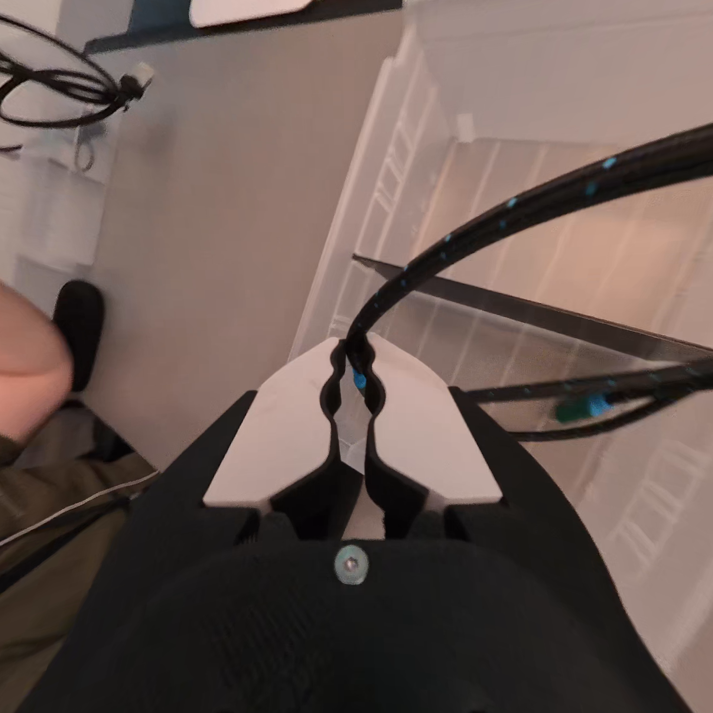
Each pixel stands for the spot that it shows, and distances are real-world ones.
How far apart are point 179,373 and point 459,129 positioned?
1.359 ft

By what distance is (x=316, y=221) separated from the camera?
0.314 metres

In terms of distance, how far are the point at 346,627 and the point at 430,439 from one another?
44mm

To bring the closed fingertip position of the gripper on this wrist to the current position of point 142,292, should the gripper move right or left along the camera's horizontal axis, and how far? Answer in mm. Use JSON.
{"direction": "left", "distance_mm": 316}

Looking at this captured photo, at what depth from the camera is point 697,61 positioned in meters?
0.148

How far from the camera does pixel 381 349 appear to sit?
0.379 feet

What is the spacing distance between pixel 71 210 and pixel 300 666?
0.660 m

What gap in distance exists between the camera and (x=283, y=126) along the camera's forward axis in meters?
0.335

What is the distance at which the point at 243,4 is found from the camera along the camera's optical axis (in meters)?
0.361

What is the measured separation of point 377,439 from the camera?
0.257 feet

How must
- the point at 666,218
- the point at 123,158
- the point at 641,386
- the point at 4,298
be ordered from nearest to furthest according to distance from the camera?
the point at 641,386, the point at 666,218, the point at 4,298, the point at 123,158

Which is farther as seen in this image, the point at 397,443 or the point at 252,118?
the point at 252,118

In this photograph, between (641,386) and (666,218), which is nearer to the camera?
(641,386)

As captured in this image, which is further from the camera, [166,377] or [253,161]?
[166,377]

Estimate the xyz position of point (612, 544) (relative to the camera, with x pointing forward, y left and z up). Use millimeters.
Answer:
(169, -144, -106)

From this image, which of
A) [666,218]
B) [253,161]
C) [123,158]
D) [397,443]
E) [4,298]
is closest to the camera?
[397,443]

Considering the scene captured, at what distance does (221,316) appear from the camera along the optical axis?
371 mm

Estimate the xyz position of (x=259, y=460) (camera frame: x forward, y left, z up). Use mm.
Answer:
(73, 24, -25)

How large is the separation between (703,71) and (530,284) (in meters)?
0.125

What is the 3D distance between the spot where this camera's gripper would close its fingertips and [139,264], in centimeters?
46.4

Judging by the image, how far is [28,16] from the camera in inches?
22.35

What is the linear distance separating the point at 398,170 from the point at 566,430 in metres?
0.212

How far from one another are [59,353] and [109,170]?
305 millimetres

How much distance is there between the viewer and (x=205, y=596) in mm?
47

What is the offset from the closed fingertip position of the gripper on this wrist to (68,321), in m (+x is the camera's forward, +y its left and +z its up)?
(0.357, 0.481, 0.052)

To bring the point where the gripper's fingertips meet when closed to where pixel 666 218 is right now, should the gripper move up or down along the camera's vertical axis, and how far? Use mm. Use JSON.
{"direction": "up", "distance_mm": 82}

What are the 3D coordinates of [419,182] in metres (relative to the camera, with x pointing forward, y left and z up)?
(0.240, -0.050, 0.140)
